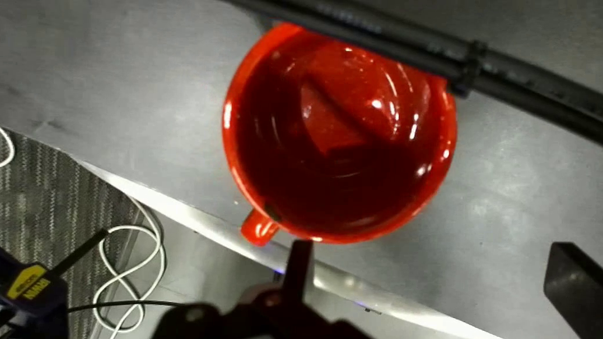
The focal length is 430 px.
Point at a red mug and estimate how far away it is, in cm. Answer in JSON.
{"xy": [338, 121], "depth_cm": 21.7}
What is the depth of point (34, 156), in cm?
111.3
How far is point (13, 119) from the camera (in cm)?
23.5
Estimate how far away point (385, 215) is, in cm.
17.9
